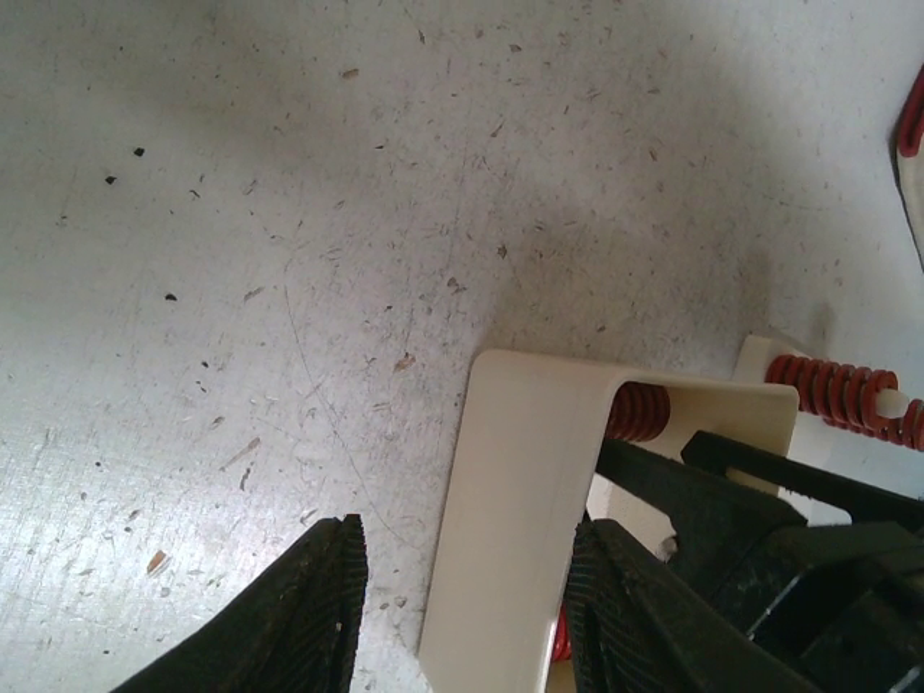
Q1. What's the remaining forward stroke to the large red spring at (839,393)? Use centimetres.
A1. 17.2 cm

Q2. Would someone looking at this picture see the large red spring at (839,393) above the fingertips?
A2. yes

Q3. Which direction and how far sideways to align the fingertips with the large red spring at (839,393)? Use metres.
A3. right by 0.180 m

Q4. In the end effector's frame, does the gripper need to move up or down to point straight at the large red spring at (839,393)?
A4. down

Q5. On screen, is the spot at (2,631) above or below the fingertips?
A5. below

